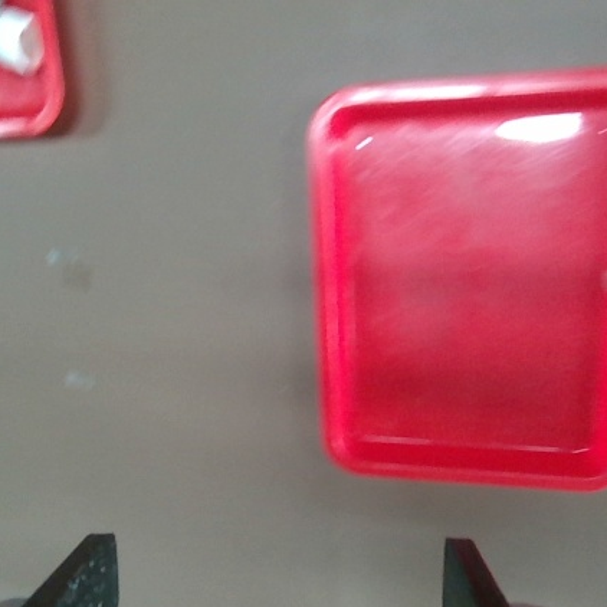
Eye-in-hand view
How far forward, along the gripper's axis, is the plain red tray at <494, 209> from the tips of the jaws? Still 12.2 in.
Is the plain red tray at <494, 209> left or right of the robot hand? Right, I think.
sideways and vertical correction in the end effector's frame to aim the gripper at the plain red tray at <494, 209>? The gripper should go 6.1 in to the right and 5.4 in up.
